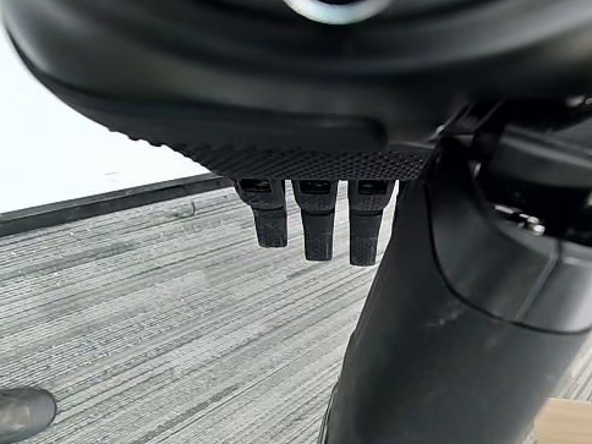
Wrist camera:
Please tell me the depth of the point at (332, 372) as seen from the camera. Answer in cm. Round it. Depth: 71 cm.
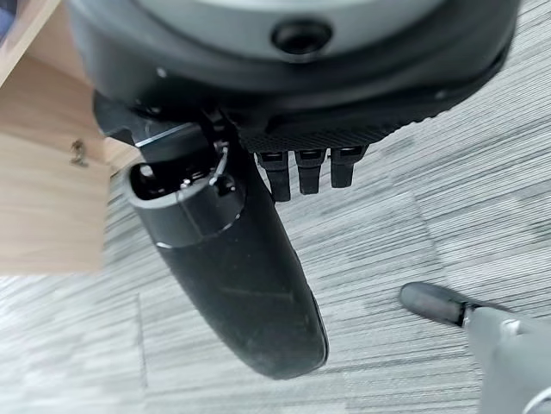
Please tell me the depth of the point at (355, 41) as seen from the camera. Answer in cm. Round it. Depth: 4 cm.
